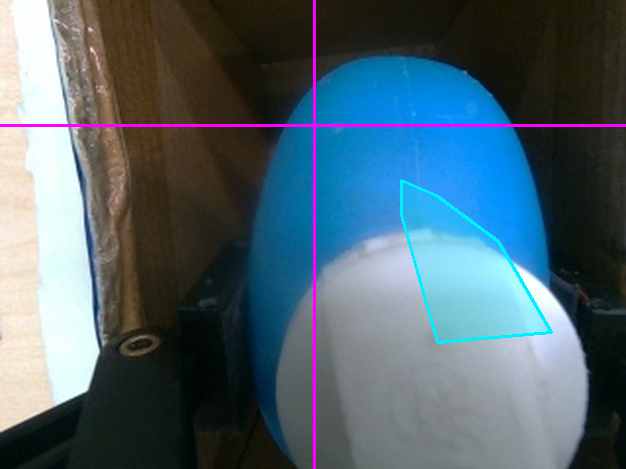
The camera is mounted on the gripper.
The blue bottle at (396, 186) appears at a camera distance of 6.4 centimetres.
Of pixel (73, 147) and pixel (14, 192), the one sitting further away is pixel (14, 192).
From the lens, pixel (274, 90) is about 22.2 centimetres away.
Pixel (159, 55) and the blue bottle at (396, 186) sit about 7.0 centimetres from each other.
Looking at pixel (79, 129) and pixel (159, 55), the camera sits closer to pixel (79, 129).
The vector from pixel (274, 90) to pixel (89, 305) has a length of 16.0 centimetres.
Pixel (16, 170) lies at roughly 25.6 centimetres from the camera.
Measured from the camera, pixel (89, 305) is 24.9 centimetres away.
